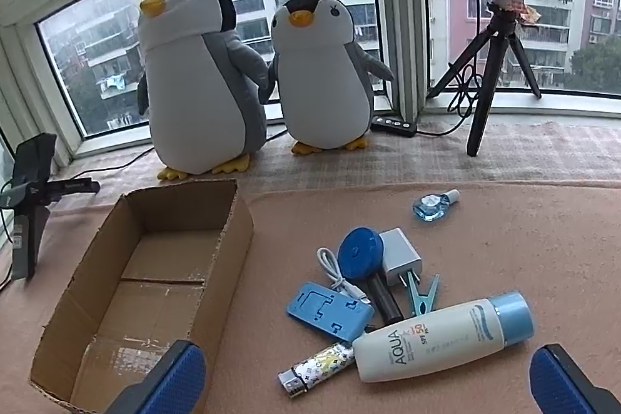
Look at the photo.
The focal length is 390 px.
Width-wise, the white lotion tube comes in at 1.8 inches.
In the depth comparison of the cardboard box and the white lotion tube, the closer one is the white lotion tube.
